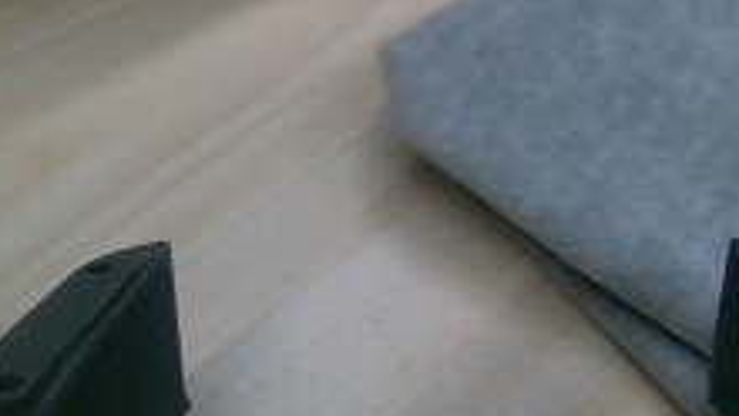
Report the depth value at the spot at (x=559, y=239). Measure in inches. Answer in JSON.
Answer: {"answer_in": 4.7}
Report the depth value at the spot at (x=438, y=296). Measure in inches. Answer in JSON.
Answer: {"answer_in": 5.1}
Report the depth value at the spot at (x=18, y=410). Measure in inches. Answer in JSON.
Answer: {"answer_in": 2.4}
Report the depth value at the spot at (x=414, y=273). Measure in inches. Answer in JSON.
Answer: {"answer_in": 5.2}
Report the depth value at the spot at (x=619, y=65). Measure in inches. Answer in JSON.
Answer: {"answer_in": 5.0}
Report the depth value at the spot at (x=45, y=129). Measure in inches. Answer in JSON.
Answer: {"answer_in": 5.5}
